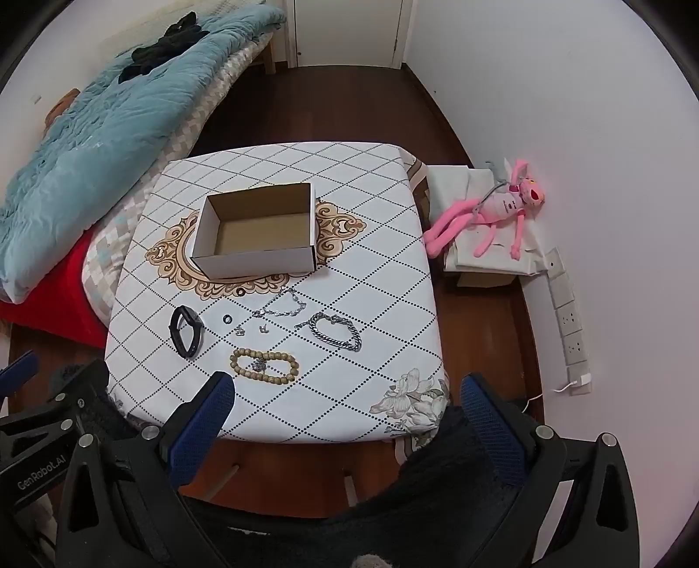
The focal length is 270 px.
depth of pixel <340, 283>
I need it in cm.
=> 40.0 centimetres.
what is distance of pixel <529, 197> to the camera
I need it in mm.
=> 625 millimetres.
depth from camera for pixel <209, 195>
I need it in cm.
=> 37.3 centimetres.
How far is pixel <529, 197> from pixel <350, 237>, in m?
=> 0.600 metres.
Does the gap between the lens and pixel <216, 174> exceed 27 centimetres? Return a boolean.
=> True
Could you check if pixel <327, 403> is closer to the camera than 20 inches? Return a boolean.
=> True
